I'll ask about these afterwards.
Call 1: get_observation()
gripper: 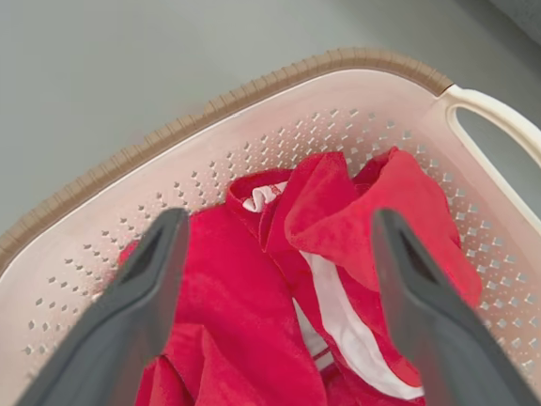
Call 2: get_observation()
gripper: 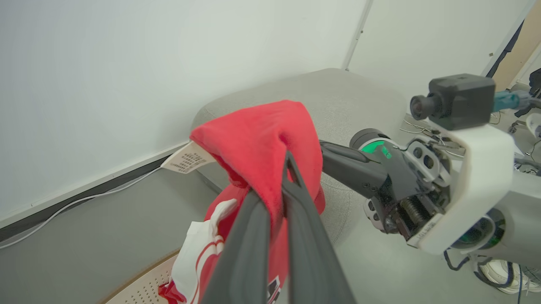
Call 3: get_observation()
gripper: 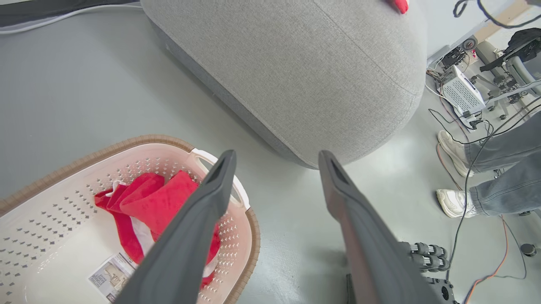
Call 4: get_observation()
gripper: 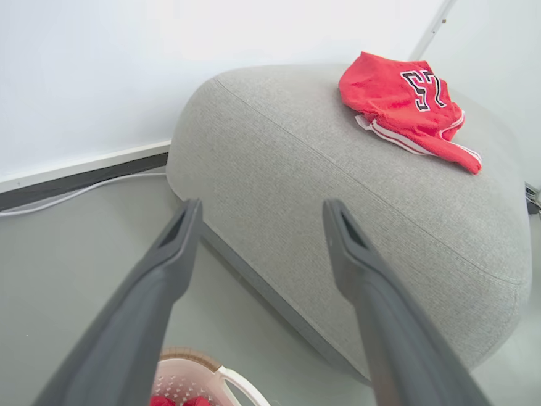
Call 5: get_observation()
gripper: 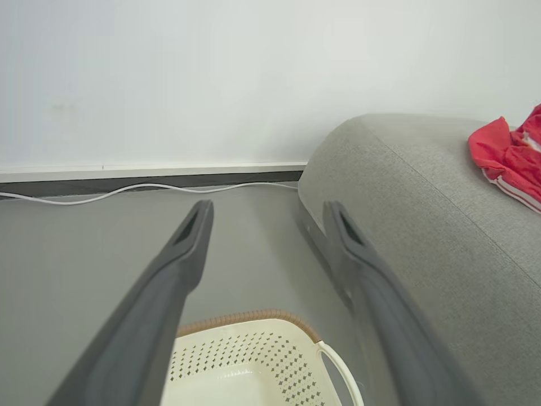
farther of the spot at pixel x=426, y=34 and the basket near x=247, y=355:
The spot at pixel x=426, y=34.
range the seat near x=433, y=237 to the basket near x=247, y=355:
30.8 centimetres.
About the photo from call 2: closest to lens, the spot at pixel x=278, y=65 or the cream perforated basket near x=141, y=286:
The cream perforated basket near x=141, y=286.
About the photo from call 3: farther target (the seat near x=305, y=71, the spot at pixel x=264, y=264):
The spot at pixel x=264, y=264.
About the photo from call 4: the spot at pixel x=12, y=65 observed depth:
34.5 centimetres.
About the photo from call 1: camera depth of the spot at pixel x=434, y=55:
40.0 centimetres.
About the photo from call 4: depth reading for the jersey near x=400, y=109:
39.3 centimetres.
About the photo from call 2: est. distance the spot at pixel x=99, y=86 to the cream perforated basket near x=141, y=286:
44.7 centimetres.
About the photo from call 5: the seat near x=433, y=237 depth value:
37.9 centimetres.
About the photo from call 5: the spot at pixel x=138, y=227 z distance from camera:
52.0 centimetres.
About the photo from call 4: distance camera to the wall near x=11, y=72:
35.0 centimetres.
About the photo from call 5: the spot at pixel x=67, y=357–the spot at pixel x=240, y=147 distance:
48.5 centimetres.
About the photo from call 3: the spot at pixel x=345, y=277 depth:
42.9 centimetres.
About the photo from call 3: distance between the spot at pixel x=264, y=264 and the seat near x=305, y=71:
33.1 centimetres.
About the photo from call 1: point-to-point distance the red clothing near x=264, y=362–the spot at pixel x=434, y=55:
30.2 centimetres.
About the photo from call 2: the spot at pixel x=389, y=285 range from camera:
55.9 centimetres.
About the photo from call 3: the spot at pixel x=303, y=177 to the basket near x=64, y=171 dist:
41.9 centimetres.
